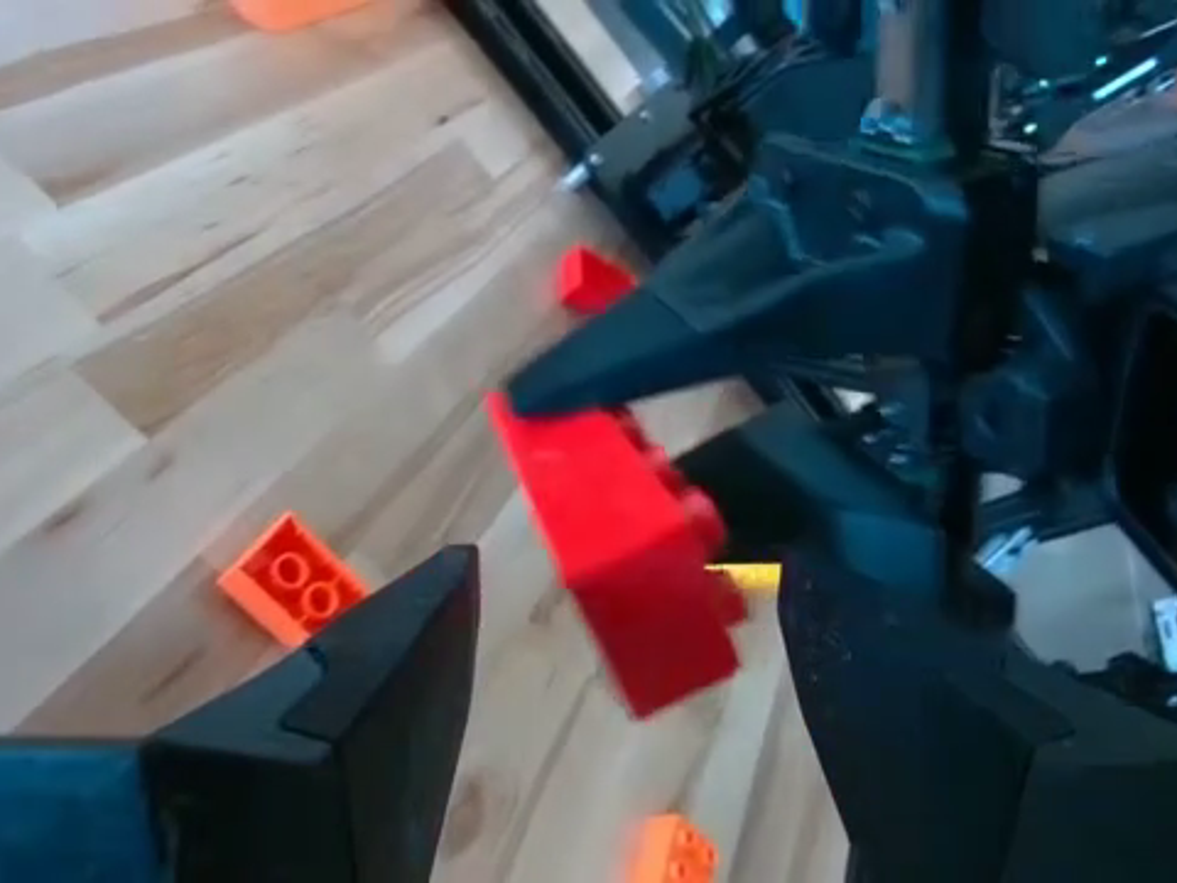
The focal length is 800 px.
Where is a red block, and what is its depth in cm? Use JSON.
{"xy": [628, 526], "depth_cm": 11.3}
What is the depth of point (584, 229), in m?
0.558
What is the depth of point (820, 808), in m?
0.490
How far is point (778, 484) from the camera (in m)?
0.173
